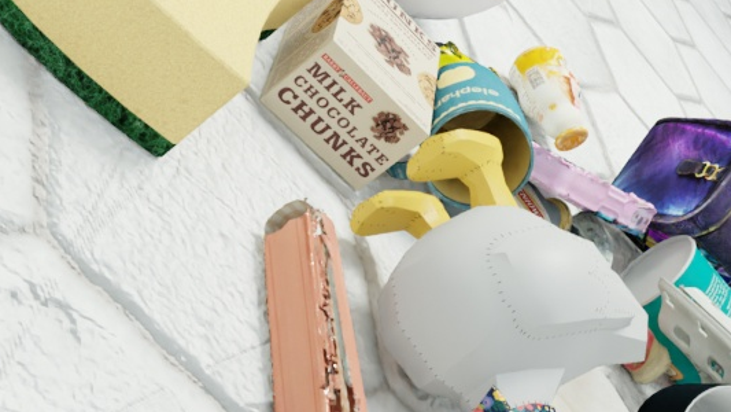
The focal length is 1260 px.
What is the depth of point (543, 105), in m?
1.235
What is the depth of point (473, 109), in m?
0.898
